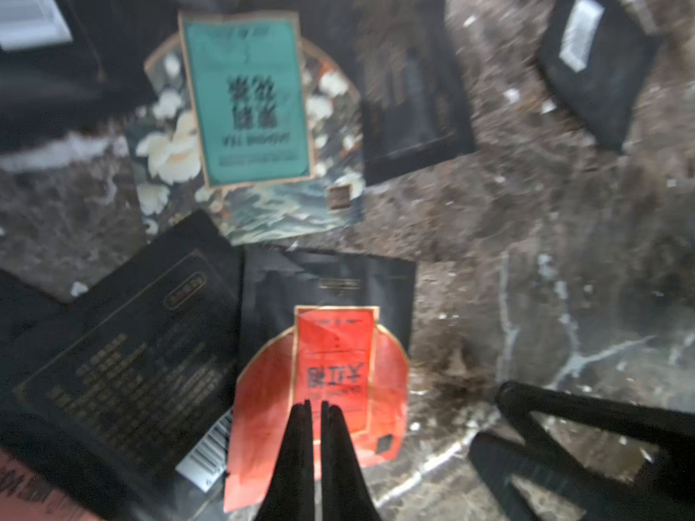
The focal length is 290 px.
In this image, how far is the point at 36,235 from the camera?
7.7 centimetres

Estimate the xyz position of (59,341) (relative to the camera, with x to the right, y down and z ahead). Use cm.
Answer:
(-8.4, 2.2, 7.9)

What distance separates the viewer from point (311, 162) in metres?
0.10

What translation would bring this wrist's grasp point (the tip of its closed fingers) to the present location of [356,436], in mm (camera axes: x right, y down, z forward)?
(11, 21, 29)

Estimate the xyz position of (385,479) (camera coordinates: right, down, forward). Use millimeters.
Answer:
(17, 98, 144)

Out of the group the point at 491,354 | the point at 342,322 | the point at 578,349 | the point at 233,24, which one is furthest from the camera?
the point at 578,349

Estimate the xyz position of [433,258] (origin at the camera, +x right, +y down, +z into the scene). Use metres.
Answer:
(0.040, -0.001, 0.143)

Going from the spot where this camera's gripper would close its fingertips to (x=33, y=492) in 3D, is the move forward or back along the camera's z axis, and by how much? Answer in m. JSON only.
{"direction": "back", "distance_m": 0.018}

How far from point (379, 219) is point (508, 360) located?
0.371 feet

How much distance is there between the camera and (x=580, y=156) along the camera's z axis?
0.18 meters

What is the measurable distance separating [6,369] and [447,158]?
16.5 centimetres

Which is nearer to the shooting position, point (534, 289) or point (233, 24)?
point (233, 24)

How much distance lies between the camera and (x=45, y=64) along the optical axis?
0.236ft

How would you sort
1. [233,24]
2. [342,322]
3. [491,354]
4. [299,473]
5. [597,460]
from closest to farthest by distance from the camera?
1. [299,473]
2. [233,24]
3. [342,322]
4. [491,354]
5. [597,460]

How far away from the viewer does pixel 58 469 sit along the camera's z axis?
3.10 inches

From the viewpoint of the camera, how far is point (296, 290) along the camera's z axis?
11.2 cm

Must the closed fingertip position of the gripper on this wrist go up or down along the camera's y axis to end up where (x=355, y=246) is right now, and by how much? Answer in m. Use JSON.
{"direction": "up", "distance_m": 0.054}

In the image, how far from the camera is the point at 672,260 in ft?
0.81

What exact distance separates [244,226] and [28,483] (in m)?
0.09

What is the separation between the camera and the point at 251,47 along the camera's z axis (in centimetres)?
9.1

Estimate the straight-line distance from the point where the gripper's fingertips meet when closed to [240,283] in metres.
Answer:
0.05

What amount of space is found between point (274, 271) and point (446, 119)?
0.317ft

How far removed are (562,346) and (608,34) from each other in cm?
17.5

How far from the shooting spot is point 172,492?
0.09m

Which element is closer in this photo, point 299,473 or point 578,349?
point 299,473

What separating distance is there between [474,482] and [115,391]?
0.608ft

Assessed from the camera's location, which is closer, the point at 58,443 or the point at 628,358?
the point at 58,443
